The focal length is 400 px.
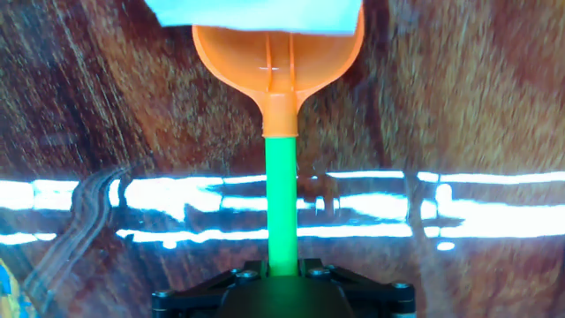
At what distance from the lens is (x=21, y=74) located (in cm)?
31.0

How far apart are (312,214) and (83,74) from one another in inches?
8.44

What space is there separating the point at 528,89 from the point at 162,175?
0.289 metres

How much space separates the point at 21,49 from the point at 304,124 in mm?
220

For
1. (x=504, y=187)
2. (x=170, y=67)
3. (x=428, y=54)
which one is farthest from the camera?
(x=504, y=187)

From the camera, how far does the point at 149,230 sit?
372 mm

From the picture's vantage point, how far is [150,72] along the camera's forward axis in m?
0.300

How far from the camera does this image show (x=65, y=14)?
0.284 metres

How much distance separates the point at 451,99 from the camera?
0.289m

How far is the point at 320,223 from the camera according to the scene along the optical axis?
352 millimetres

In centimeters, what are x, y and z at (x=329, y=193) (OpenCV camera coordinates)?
(3.7, 2.4, 33.6)

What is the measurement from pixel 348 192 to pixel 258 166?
0.078 meters

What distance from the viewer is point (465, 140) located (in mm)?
303

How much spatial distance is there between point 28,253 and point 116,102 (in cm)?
20.6

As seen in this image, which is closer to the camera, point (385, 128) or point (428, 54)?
point (428, 54)

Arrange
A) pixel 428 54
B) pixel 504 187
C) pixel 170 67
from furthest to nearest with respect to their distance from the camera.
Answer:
pixel 504 187 → pixel 170 67 → pixel 428 54

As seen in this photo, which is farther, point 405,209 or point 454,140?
point 405,209

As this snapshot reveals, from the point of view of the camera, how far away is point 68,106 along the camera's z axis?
0.319 metres

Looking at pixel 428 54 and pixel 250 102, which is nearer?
pixel 428 54

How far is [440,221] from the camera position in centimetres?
34.0

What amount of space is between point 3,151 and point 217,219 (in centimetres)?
19.3

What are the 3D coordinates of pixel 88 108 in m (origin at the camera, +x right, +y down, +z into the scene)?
(-0.157, -0.045, 0.318)

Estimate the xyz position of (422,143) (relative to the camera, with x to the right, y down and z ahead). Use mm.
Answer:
(105, -16, 307)
